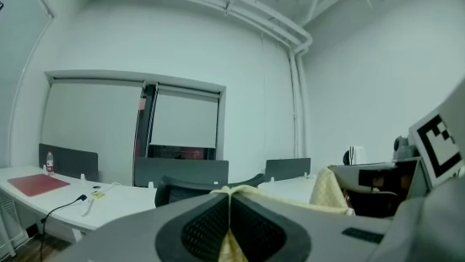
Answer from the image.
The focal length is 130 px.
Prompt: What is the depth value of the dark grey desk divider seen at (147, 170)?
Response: about 89.1 centimetres

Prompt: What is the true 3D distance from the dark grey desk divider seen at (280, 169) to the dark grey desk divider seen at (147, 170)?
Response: about 131.0 centimetres

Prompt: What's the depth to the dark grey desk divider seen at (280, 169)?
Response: about 133.2 centimetres

